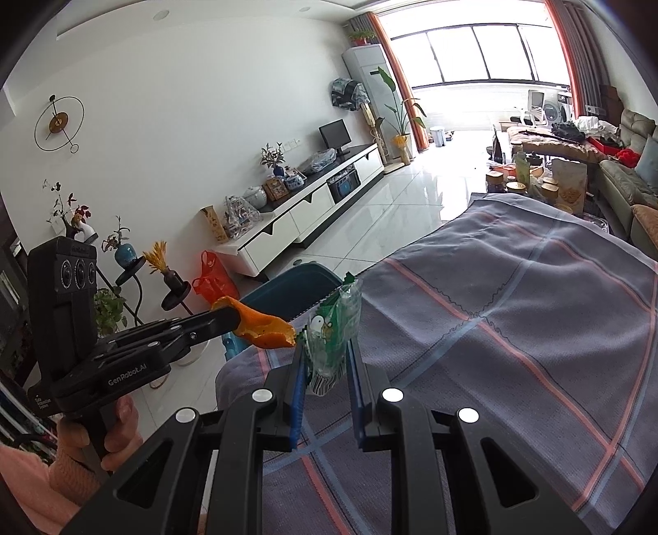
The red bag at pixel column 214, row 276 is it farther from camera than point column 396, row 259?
yes
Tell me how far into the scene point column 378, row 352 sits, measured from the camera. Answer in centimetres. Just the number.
18.4
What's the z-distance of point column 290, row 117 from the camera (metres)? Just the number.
2.042
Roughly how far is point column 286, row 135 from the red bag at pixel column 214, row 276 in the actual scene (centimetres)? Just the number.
146.1
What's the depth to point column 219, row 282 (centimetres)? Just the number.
161.4
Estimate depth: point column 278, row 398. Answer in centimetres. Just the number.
8.1
